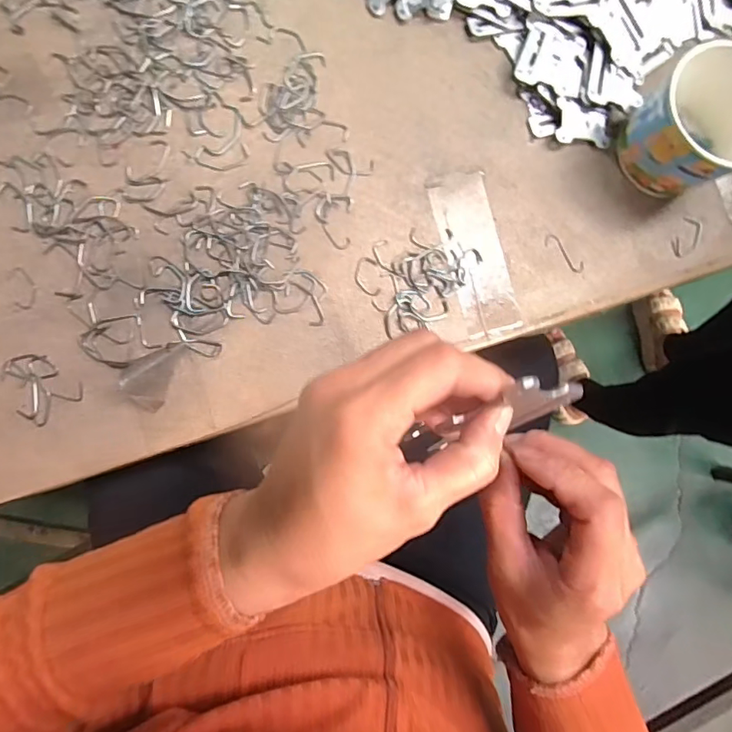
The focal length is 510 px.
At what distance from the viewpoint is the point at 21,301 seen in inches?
13.42

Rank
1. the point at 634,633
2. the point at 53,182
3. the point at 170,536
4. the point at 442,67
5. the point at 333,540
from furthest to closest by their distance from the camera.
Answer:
the point at 634,633
the point at 442,67
the point at 53,182
the point at 170,536
the point at 333,540

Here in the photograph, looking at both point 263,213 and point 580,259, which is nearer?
point 263,213

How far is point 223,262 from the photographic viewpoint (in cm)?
36.0

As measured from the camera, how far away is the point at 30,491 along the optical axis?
33.7 cm

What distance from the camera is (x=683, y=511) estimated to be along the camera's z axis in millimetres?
1278

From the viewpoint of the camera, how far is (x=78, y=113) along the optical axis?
351mm

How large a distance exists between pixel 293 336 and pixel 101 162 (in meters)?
0.185

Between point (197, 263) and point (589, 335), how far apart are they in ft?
3.658

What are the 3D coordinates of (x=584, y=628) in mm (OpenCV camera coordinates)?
(93, 111, 223)

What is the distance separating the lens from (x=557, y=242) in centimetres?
39.9

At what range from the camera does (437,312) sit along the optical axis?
38.3cm

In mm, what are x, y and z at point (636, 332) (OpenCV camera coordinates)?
(666, -85, 1243)

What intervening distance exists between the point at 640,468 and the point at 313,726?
1229 mm

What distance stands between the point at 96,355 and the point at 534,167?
36.1 cm

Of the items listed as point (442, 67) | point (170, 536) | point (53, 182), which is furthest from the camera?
point (442, 67)

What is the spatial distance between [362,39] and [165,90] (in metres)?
0.156

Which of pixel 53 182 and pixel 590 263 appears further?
pixel 590 263

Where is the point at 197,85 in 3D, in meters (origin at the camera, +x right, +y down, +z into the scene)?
(-0.125, -0.209, 0.362)

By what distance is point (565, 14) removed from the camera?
1.258ft

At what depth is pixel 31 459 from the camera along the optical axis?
1.113ft

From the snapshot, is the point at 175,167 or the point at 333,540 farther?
the point at 175,167

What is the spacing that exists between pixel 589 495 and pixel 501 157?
0.286 meters
